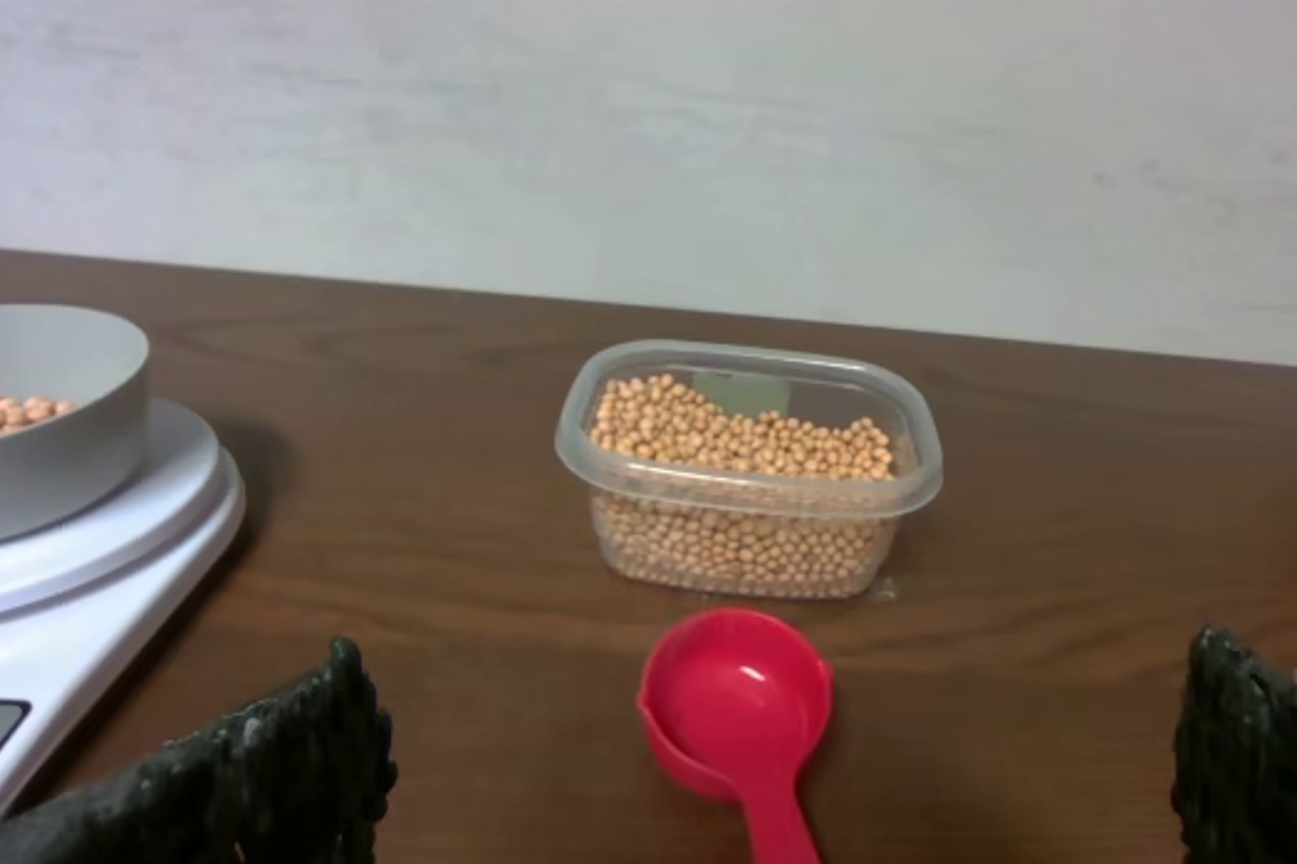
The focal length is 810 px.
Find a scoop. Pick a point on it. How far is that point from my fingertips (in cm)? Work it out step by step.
Where the fingertips would meet: pixel (765, 736), depth ≈ 9.5 cm
Scoop: pixel (738, 706), depth ≈ 28.7 cm
Ahead = object depth - fingertip depth = 28.7 - 9.5 = 19.2 cm
Right of the fingertips ≈ -1.0 cm
Down from the fingertips ≈ 6.0 cm
Distance = sqrt(ahead^2 + right^2 + down^2) = sqrt(19.2^2 + (-1.0)^2 + 6.0^2) = 20.1 cm
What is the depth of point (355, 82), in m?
0.53
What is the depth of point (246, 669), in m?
0.29
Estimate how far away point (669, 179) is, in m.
0.57
